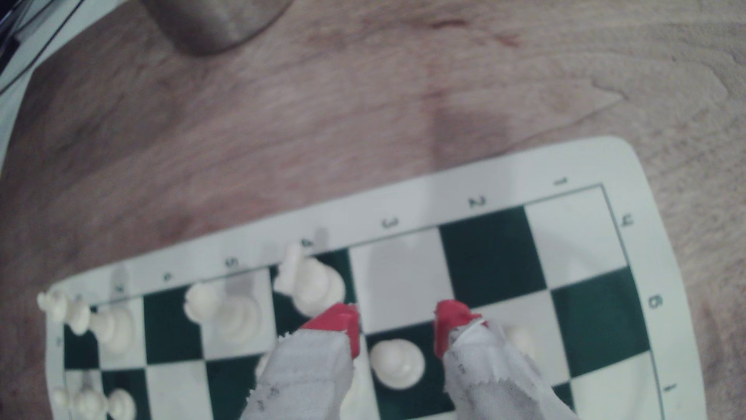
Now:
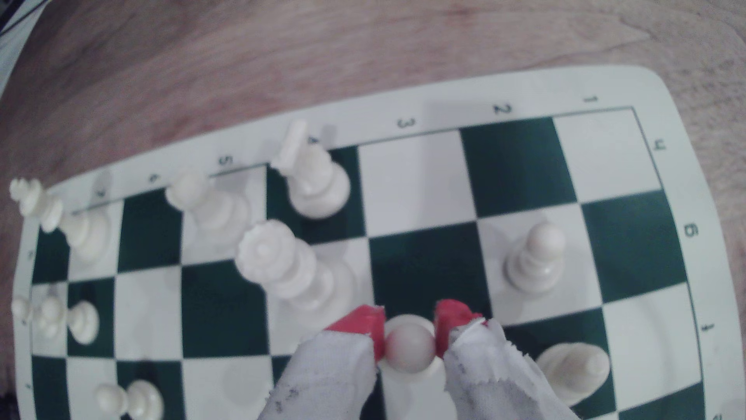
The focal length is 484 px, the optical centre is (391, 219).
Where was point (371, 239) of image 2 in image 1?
[367, 336]
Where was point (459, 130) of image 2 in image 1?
[438, 227]
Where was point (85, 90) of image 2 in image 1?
[86, 178]
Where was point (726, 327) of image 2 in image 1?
[689, 385]
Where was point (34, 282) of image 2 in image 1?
[66, 368]
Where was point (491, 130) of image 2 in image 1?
[467, 225]
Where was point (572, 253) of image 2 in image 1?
[542, 335]
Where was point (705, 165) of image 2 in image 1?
[673, 233]
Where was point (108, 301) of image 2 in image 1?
[142, 390]
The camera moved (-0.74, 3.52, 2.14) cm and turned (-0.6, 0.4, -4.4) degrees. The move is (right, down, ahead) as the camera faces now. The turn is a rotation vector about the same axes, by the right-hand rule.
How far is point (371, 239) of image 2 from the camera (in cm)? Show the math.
In image 1: (367, 336)
Lens distortion: small
Corrected for the turn = (367, 336) rotated by (0.6, -0.4, 4.4) degrees = (355, 328)
Shift in y = 328 - 239 = 89 px
Pixels from centre = 328 - 219 = 109 px
Depth = (focal length * move down - pixels from centre * move ahead) / shift = (484 * 3.52 - 109 * 2.14) / 89 = (1703.68 - 233.26) / 89 = 1470.42 / 89 = 16.5 cm
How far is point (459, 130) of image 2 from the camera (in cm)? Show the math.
In image 1: (438, 227)
Lens distortion: small
Corrected for the turn = (438, 227) rotated by (0.6, -0.4, 4.4) degrees = (434, 225)
Shift in y = 225 - 130 = 95 px
Pixels from centre = 225 - 219 = 6 px
Depth = (focal length * move down - pixels from centre * move ahead) / shift = (484 * 3.52 - 6 * 2.14) / 95 = (1703.68 - 12.84) / 95 = 1690.84 / 95 = 17.8 cm
